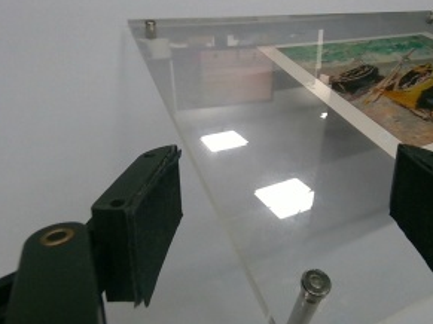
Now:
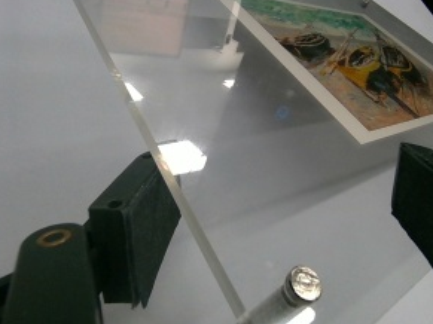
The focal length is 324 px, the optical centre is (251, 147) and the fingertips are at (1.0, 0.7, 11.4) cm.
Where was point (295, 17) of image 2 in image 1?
[343, 54]
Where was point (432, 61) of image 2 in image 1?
out of view
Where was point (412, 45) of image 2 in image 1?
out of view
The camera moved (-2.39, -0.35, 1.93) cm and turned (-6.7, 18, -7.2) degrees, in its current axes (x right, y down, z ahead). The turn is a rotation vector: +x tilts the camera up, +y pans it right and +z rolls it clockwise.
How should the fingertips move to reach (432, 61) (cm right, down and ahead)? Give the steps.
Same point in image 1: out of view, so can't triangulate
Depth by eye ≈ 25.9 cm
Right of the camera = (x - centre x) * depth / focal length = (432 - 251) * 25.9 / 324 = 14.5 cm
Down from the camera = (y - centre y) * depth / focal length = (61 - 147) * 25.9 / 324 = -6.9 cm
Offset = (right, down, depth) - fingertips = (14.5, -6.9, 25.9) - (1.0, 0.7, 11.4) = (13.5, -7.6, 14.5) cm
Between the fingers? no
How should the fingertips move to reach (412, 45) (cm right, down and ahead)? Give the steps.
Same point in image 1: out of view, so can't triangulate
Depth by eye ≈ 26.9 cm
Right of the camera ≈ 13.5 cm
Down from the camera ≈ -8.6 cm
Offset = (right, down, depth) - fingertips = (13.5, -8.6, 26.9) - (1.0, 0.7, 11.4) = (12.5, -9.3, 15.5) cm
Between the fingers? no
